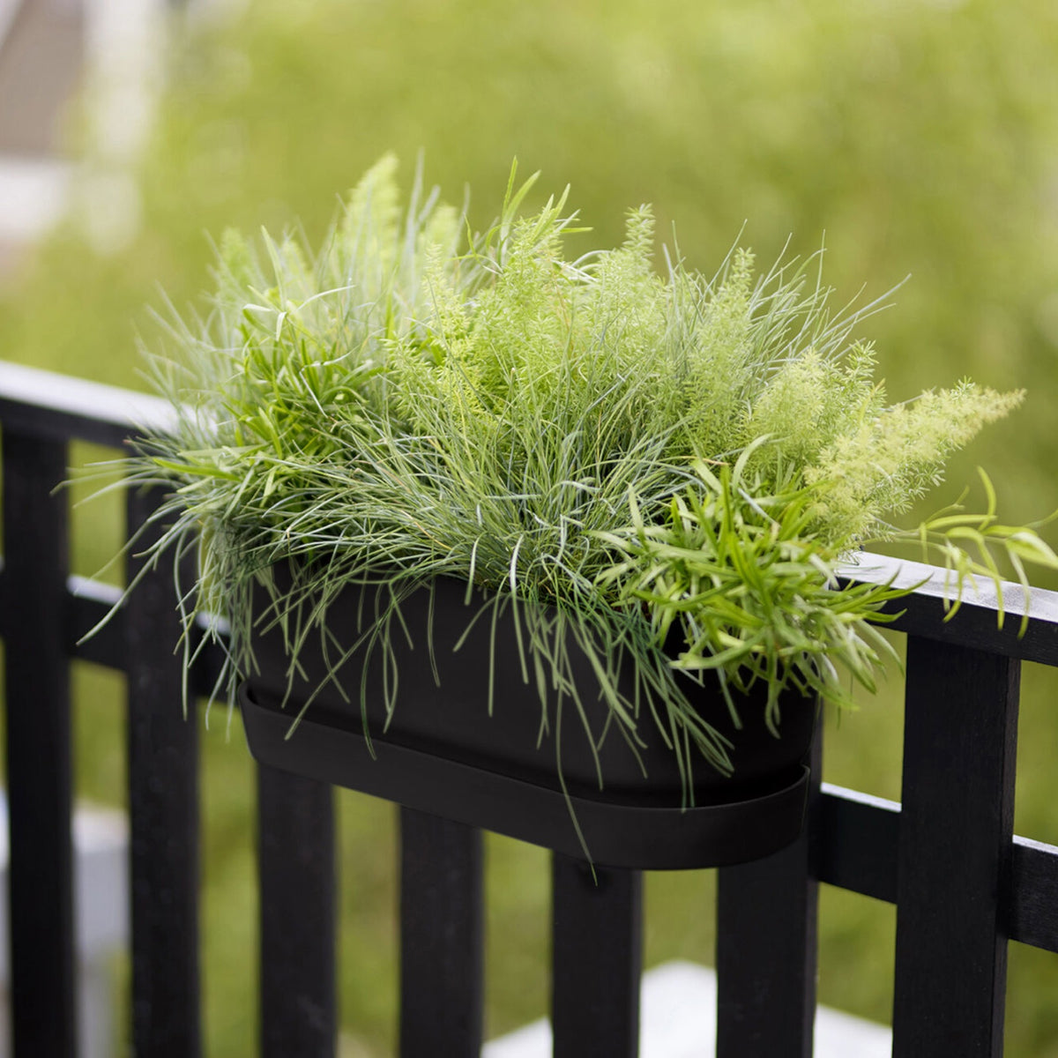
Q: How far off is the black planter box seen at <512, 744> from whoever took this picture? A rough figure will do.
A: 121 centimeters.
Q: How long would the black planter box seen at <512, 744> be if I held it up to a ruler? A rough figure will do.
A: 37 centimeters.
